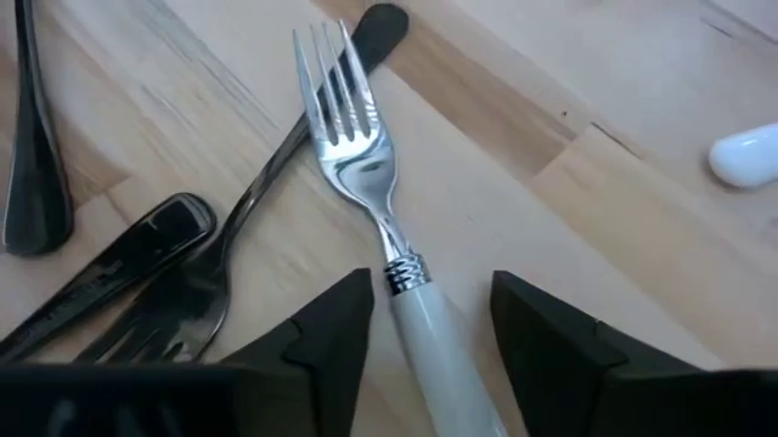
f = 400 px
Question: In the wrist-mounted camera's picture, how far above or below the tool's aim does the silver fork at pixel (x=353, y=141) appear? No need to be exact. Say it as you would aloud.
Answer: Thirty-eight millimetres up

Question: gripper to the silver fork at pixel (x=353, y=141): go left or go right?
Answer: Left

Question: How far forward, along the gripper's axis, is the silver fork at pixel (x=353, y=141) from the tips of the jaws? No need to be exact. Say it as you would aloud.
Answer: Fourteen millimetres

